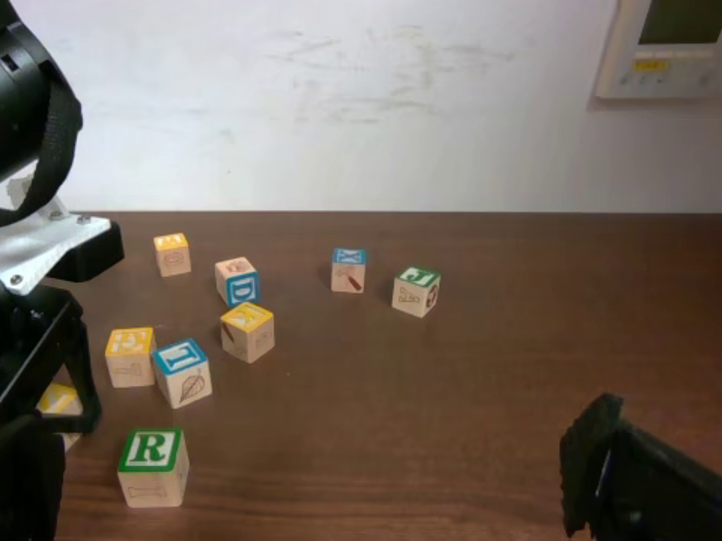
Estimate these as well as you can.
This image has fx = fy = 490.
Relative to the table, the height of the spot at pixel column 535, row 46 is 19cm.
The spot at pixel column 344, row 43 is 20cm above the table.
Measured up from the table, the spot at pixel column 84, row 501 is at 0cm.
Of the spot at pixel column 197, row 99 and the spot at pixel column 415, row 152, the spot at pixel column 197, row 99 is higher.
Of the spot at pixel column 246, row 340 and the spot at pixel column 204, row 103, the spot at pixel column 204, row 103 is higher.
